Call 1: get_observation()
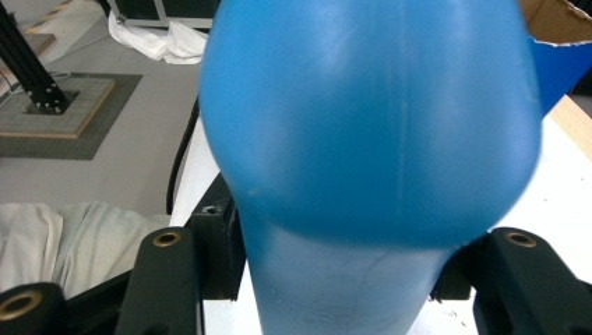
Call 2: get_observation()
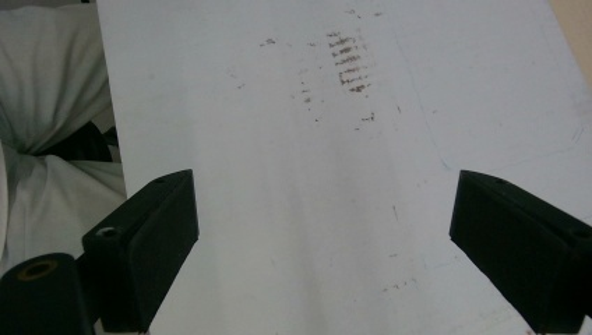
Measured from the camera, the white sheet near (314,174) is 292 millimetres away.
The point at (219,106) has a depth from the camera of 297 millimetres.
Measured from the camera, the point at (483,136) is 319 millimetres away.
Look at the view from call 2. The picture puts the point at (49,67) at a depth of 426 millimetres.
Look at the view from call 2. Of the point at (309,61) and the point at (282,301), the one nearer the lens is the point at (282,301).
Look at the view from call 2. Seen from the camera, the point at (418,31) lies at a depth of 336 millimetres.
